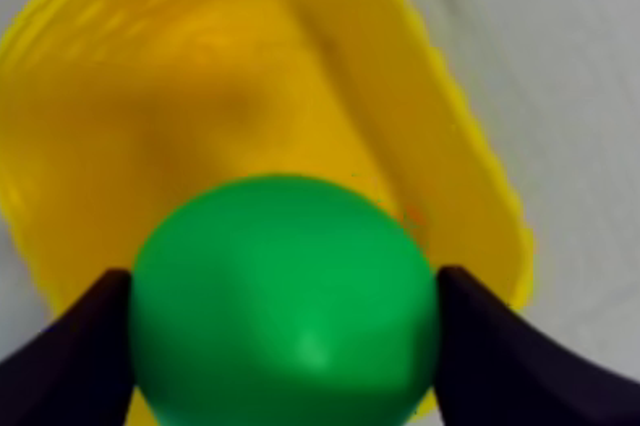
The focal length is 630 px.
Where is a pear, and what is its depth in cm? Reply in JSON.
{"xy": [285, 313], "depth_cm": 10.9}
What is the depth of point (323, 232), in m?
0.12
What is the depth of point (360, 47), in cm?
29.4
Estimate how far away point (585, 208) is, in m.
0.32
